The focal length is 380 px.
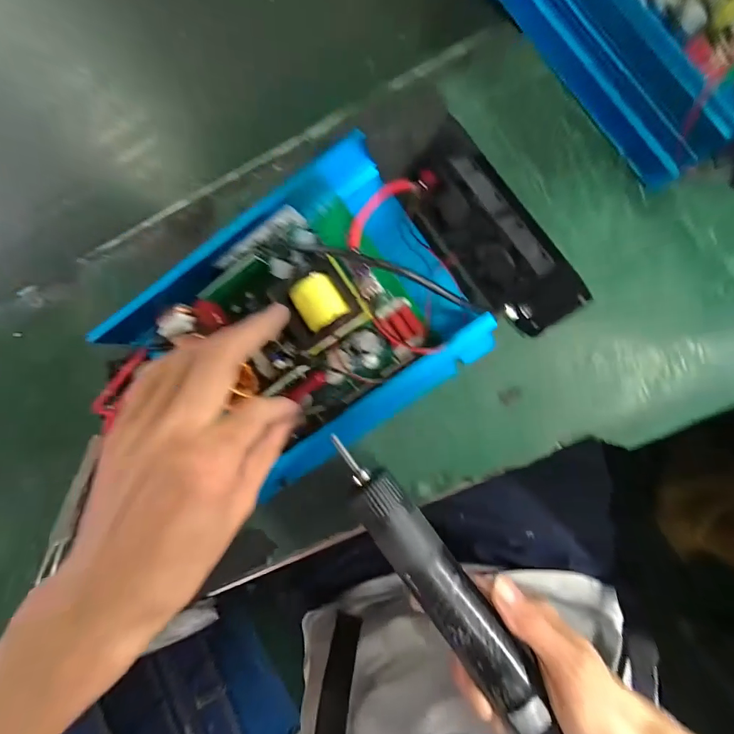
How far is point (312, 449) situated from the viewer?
28.6cm

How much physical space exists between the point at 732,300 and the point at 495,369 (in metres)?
0.15

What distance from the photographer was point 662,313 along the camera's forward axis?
9.41 inches

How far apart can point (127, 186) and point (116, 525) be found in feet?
3.71

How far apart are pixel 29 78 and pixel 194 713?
1328mm

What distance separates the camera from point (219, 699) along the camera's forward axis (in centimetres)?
81.5

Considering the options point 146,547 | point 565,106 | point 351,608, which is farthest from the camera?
point 351,608

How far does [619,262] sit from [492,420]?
5.40 inches

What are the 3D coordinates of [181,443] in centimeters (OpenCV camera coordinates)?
(-8.2, 3.3, 17.9)

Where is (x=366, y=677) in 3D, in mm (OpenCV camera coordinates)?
(1, 270, 350)

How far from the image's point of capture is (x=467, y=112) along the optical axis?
255 mm

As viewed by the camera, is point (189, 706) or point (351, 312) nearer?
point (351, 312)

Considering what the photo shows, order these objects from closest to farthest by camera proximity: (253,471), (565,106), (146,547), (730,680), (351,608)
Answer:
(146,547), (253,471), (565,106), (351,608), (730,680)

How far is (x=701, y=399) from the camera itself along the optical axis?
243mm

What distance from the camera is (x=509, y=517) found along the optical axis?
42.3 centimetres

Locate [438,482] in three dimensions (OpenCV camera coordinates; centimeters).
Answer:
(5.2, 8.2, 27.5)

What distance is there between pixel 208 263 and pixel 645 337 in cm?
29.1

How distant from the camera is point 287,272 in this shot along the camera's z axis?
9.64 inches

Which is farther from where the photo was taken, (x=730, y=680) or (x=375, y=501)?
(x=730, y=680)

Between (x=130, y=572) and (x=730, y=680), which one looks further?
(x=730, y=680)

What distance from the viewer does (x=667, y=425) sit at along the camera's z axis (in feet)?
0.81

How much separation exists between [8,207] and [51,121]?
0.824 ft

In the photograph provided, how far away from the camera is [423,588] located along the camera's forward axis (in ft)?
0.79
